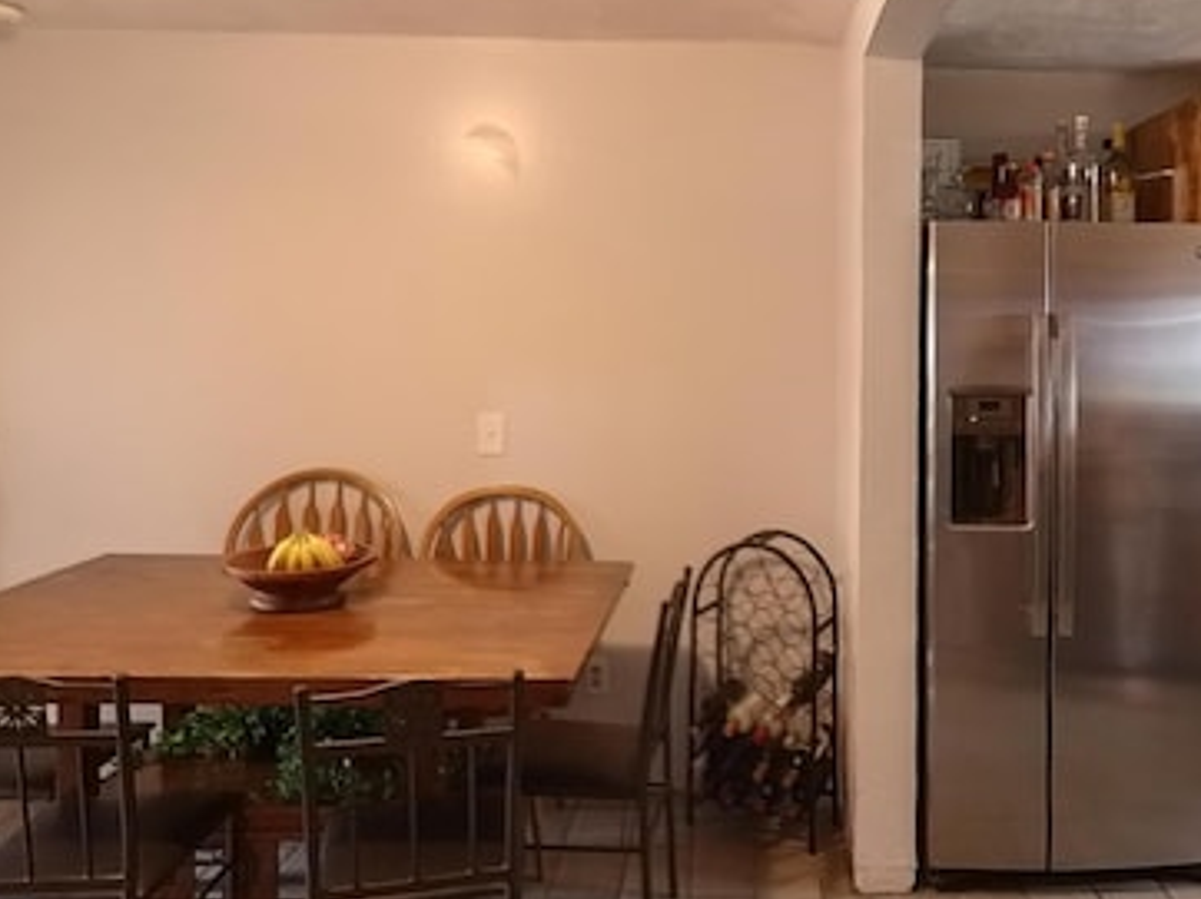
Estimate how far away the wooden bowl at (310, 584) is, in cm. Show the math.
Endpoints: (227, 561), (375, 561)
Physical size ≈ 32.7 cm
Size in the image = 375 − 227 = 148 px
Focal length ≈ 1240 px
Depth = focal length × physical size / size in the image = 1240 × 32.7 / 148 = 274.0 cm
